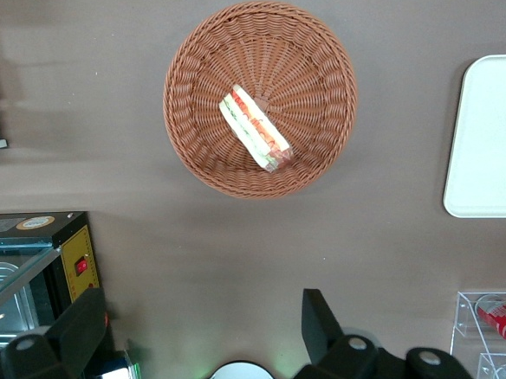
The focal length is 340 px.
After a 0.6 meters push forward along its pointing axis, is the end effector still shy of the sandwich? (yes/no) No
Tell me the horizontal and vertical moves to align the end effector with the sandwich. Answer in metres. 0.047 right, 0.082 up
